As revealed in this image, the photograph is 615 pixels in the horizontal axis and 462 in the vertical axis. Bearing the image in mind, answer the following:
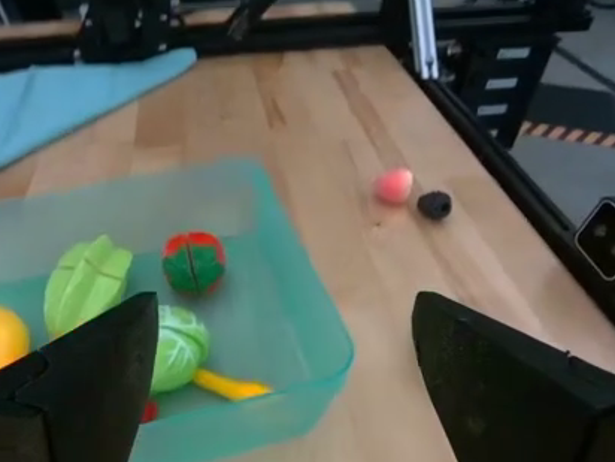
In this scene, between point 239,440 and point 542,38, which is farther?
point 542,38

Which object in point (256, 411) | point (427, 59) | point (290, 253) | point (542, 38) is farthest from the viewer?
point (542, 38)

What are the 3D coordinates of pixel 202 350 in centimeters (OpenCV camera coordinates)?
(-6.1, 6.9, 27.2)

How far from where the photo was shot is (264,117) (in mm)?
522

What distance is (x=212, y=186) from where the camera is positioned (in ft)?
1.150

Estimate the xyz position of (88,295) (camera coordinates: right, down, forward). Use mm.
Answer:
(-134, 39, 282)

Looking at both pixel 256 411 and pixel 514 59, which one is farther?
pixel 514 59

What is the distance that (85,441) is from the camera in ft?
0.219

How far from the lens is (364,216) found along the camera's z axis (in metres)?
0.409

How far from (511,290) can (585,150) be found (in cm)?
201.5

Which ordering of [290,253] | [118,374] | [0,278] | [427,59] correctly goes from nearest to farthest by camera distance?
[118,374] → [290,253] → [0,278] → [427,59]

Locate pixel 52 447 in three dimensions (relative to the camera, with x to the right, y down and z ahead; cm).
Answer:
(-3.2, 2.8, 5.7)

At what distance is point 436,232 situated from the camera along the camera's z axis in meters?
0.399

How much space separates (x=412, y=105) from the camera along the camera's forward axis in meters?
0.556

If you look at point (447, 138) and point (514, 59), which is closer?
point (447, 138)

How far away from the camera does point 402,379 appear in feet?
0.979

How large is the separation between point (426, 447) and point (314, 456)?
61 millimetres

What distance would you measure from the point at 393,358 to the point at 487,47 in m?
0.550

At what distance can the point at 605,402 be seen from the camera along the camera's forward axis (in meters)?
0.066

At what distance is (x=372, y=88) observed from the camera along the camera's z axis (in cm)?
58.0

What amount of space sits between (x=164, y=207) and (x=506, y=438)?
307 mm

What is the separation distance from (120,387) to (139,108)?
499mm

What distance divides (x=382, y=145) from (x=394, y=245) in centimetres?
14.1
